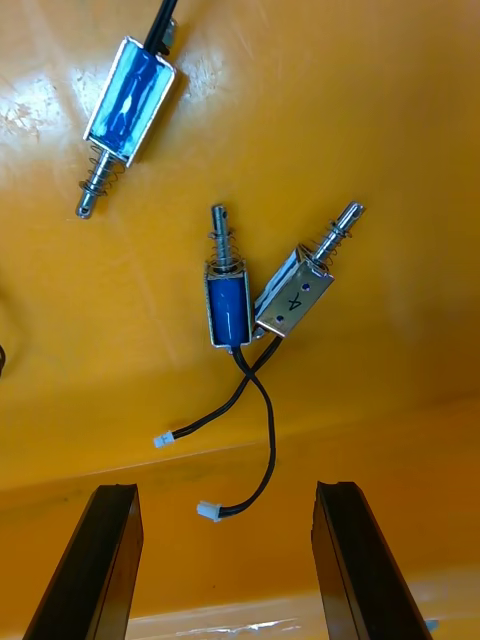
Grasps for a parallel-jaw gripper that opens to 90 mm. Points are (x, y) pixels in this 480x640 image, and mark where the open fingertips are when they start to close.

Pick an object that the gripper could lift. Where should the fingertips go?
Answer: [[171, 288], [319, 325]]

